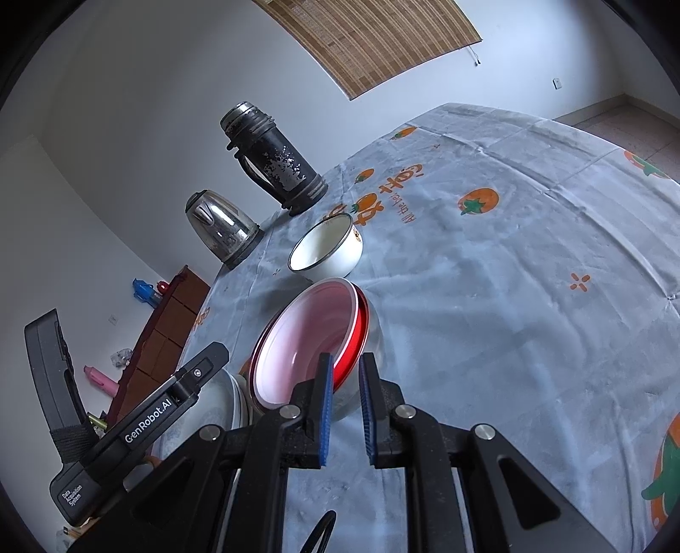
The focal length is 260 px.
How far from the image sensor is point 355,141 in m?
1.657

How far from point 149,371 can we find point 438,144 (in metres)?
2.239

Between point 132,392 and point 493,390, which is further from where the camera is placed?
point 132,392

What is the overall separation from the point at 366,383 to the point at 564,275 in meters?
0.183

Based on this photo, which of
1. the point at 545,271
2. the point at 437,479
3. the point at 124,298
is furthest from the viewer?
the point at 124,298

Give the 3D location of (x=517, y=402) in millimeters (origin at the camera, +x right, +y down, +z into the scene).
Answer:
(112, 70, 129)

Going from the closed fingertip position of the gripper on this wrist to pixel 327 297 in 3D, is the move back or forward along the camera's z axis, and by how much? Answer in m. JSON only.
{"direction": "forward", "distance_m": 0.092}

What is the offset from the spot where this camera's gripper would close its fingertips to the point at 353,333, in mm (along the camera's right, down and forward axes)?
(6, -12, 28)

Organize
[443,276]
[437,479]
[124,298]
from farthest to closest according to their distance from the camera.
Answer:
[124,298], [443,276], [437,479]

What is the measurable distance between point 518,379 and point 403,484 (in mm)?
104

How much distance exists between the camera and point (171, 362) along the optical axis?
5.881ft

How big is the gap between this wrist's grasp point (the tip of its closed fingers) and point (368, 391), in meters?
0.039

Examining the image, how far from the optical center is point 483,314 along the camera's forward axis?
0.185 m

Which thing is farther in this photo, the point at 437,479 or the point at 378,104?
the point at 378,104

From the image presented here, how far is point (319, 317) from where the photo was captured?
23.0cm

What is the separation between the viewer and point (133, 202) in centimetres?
181.2

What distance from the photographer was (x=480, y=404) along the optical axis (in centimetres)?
14.5

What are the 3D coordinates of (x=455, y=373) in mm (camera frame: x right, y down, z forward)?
(82, 59, 171)

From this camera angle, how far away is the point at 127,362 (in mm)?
1602

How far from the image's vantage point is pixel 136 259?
2210 mm

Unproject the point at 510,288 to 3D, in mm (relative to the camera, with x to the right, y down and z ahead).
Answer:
(136, -4, 182)

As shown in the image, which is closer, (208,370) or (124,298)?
(208,370)

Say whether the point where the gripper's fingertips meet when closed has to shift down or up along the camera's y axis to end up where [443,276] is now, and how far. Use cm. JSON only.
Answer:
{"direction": "up", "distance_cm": 5.2}

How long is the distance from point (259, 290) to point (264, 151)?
1.110 feet

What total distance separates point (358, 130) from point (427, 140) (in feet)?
4.514

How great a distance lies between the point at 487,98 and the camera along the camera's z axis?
4.332 ft

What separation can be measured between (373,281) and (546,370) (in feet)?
0.679
